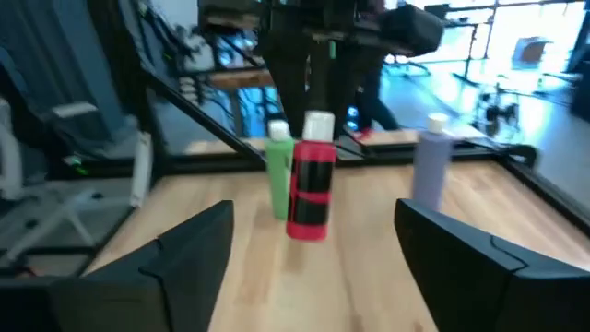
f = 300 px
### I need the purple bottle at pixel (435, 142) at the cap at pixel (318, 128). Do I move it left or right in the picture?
left

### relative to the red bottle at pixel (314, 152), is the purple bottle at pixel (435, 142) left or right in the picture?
right

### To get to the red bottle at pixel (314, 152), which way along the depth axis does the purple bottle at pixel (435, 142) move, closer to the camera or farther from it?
closer

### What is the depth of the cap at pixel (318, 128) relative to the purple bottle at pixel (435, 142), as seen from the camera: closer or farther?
closer

